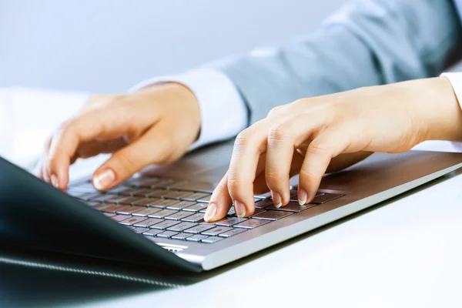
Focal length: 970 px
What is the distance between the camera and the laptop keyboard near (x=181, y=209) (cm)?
Roughly 84.5 cm from the viewpoint.

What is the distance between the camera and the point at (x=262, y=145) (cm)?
Roughly 82.1 cm from the viewpoint.

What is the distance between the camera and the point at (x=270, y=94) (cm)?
Roughly 117.7 cm from the viewpoint.

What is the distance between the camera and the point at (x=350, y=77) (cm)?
Roughly 123.3 cm from the viewpoint.

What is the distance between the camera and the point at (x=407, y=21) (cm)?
Roughly 126.4 cm from the viewpoint.

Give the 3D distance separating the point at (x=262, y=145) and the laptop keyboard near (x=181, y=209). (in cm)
Estimated: 9.3 cm.

